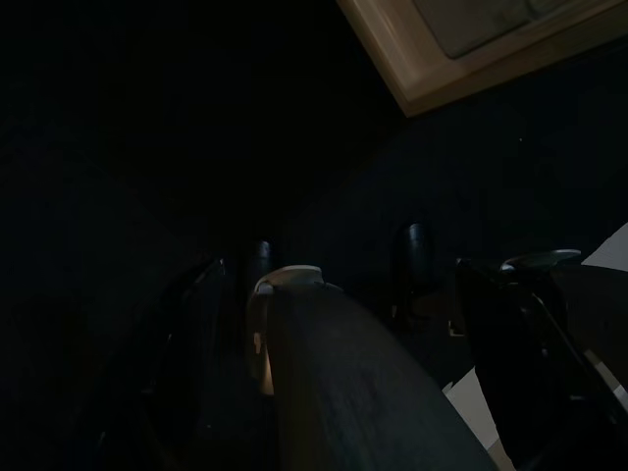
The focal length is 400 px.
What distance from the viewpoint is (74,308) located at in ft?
1.820

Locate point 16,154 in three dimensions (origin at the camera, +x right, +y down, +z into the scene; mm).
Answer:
(-400, -104, 525)

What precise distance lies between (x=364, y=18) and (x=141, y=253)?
1.468ft

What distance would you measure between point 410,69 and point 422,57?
0.104 feet

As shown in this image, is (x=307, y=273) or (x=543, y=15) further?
(x=307, y=273)

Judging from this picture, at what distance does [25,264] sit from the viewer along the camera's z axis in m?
0.535

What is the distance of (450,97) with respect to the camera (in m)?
0.484

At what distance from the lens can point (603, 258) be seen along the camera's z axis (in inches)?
30.60

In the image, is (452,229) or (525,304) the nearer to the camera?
(525,304)

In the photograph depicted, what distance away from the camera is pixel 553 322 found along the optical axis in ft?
0.247

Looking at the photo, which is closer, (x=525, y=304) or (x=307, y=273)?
(x=525, y=304)

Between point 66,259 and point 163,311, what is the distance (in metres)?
0.565

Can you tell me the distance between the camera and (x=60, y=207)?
54.0cm

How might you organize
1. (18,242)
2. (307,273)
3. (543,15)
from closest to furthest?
(543,15), (307,273), (18,242)

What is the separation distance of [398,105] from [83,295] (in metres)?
0.538

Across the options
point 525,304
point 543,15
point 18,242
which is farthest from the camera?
point 18,242

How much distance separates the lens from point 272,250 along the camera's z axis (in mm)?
605

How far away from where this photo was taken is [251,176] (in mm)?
589

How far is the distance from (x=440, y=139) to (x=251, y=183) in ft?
1.028

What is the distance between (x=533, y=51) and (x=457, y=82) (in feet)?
0.365

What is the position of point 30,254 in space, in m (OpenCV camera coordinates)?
(-0.388, 0.030, 0.536)

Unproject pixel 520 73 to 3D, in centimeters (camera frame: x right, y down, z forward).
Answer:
(19.0, -14.9, 37.0)

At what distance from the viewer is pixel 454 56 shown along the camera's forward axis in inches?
16.11
